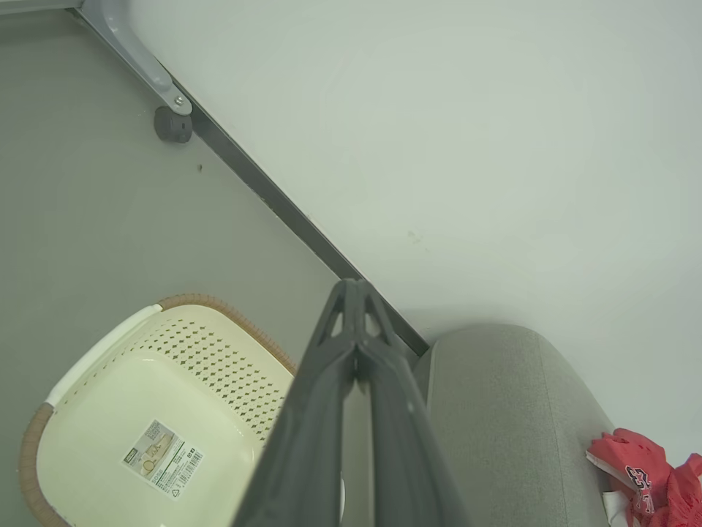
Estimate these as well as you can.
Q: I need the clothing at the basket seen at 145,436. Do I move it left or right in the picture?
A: left
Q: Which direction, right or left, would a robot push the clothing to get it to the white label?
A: left
